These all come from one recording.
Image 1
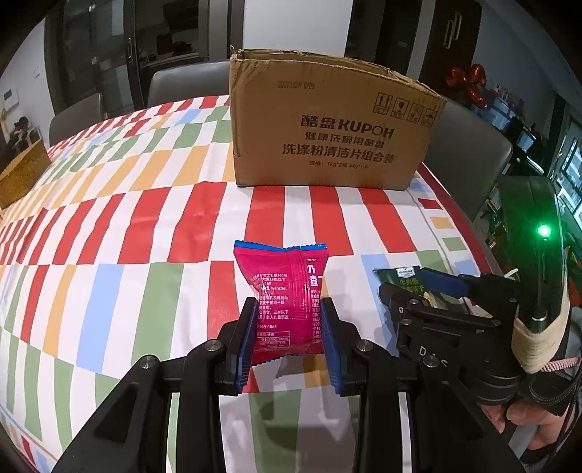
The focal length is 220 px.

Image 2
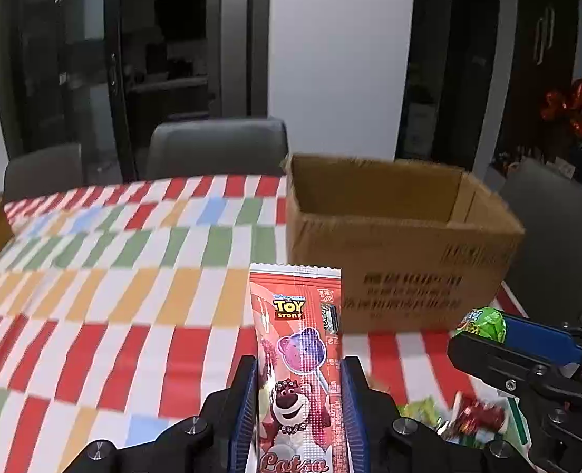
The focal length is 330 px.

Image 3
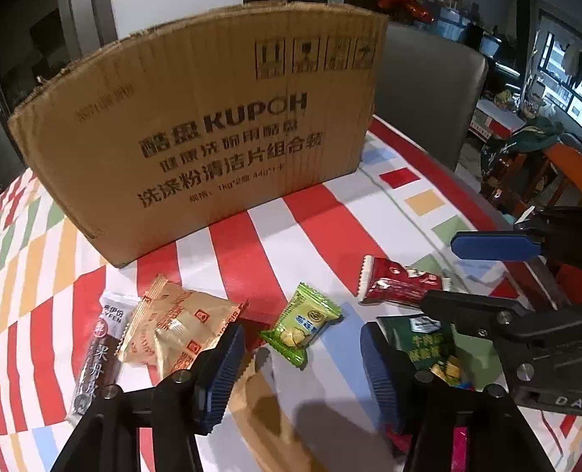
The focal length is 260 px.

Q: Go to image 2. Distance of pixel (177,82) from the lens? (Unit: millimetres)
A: Approximately 2944 millimetres.
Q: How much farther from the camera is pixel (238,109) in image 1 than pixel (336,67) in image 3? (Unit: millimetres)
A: 39 millimetres.
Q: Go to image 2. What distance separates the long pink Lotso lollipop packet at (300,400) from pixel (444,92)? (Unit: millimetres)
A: Approximately 3690 millimetres.
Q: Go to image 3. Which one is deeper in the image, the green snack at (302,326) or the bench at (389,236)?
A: The bench.
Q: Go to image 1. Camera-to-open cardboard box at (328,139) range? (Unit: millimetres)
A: Approximately 208 millimetres.
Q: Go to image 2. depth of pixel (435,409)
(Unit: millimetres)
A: Approximately 253 millimetres.
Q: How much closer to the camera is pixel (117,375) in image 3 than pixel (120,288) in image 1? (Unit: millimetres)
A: 38 millimetres.
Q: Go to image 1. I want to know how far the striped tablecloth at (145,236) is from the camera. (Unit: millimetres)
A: Approximately 201 millimetres.
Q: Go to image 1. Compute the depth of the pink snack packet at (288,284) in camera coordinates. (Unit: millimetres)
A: Approximately 115 millimetres.
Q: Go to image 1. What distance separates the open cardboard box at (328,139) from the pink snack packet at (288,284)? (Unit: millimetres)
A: Approximately 166 millimetres.
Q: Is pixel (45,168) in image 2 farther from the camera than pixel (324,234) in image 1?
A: Yes.
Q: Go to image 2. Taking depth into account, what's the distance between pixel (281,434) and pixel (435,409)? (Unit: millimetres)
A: Approximately 233 millimetres.
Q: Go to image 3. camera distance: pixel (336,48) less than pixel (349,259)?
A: Yes.
